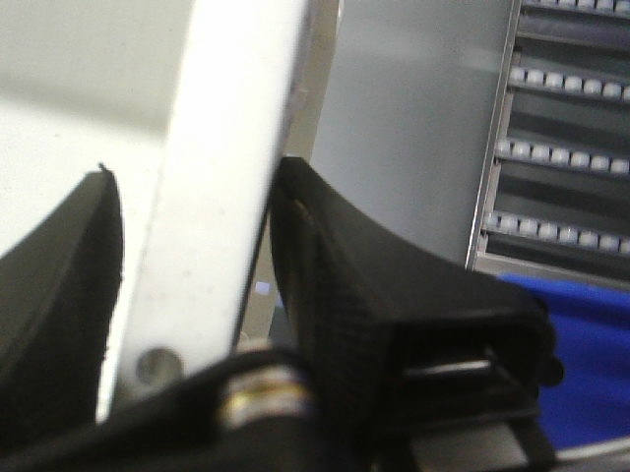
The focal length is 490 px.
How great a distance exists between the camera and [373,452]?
62 millimetres

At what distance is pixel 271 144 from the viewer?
0.081m

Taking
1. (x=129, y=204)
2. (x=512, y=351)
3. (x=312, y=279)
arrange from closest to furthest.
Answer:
(x=512, y=351), (x=312, y=279), (x=129, y=204)

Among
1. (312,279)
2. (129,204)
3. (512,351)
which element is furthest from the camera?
(129,204)

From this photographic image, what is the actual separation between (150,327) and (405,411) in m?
0.038

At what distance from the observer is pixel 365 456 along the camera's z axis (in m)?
0.064

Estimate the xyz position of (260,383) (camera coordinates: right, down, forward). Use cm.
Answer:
(-0.7, 2.0, 6.1)

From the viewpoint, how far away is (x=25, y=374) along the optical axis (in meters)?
0.062

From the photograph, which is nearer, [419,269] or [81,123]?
[419,269]

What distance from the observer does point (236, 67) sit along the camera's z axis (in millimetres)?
81

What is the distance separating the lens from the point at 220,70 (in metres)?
0.080

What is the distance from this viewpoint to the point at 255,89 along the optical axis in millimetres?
81

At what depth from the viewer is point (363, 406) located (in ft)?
0.209

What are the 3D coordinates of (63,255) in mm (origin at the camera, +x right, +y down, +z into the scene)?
(-41, 6, 81)

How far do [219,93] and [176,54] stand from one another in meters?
0.225

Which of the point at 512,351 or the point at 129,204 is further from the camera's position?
the point at 129,204

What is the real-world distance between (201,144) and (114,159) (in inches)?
8.91

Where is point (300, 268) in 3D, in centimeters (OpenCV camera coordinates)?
(-0.3, 1.0, 10.1)

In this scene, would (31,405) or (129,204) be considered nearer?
(31,405)

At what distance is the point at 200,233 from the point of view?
78 mm

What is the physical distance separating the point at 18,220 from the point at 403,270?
274 millimetres
